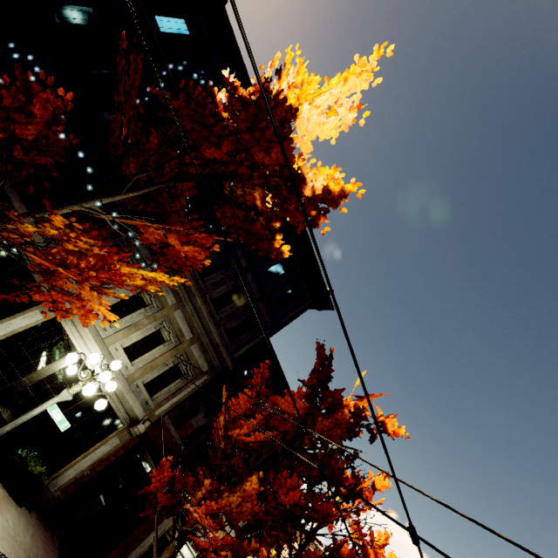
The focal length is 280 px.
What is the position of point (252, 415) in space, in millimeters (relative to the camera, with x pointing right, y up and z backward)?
(-914, -4692, -9594)

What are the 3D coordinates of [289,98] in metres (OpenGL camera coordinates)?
(0.24, 4.28, -6.62)

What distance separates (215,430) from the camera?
9.60 metres

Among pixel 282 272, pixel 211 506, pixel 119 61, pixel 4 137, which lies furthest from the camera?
pixel 282 272

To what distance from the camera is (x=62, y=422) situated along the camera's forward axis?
19.6 ft

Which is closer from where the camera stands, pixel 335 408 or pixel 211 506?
pixel 211 506

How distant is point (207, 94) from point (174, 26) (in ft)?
28.7

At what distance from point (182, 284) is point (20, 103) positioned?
741 centimetres

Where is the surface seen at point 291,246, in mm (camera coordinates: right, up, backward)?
(682, 1764, -15055)

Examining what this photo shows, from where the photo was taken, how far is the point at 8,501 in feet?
24.9

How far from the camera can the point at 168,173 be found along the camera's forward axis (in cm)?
884

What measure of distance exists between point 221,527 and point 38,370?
7135mm

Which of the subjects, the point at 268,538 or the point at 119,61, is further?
the point at 268,538

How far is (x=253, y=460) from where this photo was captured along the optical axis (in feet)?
29.6

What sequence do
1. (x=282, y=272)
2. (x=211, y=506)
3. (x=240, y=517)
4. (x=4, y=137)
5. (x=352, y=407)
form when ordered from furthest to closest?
(x=282, y=272)
(x=352, y=407)
(x=240, y=517)
(x=211, y=506)
(x=4, y=137)

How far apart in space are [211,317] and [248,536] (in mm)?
8935

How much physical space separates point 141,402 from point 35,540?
13.5 ft

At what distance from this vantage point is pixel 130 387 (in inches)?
392

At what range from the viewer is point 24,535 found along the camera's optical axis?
24.4ft

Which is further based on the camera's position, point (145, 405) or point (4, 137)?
point (145, 405)

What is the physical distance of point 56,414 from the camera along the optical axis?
5.91 meters

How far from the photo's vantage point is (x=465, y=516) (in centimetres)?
294

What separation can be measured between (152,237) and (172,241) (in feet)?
1.70
